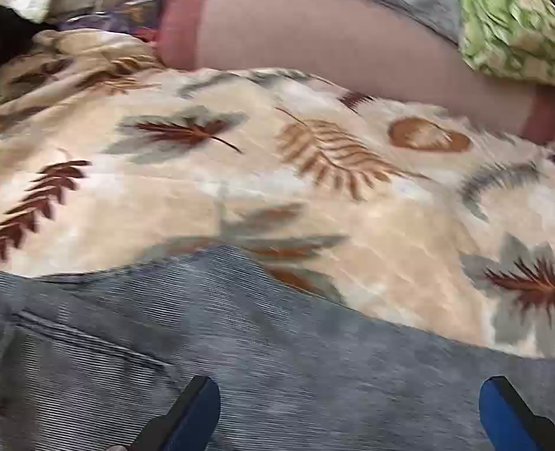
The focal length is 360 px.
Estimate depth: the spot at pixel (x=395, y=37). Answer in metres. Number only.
0.526
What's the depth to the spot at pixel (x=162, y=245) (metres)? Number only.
0.255
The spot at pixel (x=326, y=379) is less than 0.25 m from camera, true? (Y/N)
Y
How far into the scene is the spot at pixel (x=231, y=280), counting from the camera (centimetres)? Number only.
21.3
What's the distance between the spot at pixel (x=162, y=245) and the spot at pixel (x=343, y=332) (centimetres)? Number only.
14.4
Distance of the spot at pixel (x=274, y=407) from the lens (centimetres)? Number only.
17.1
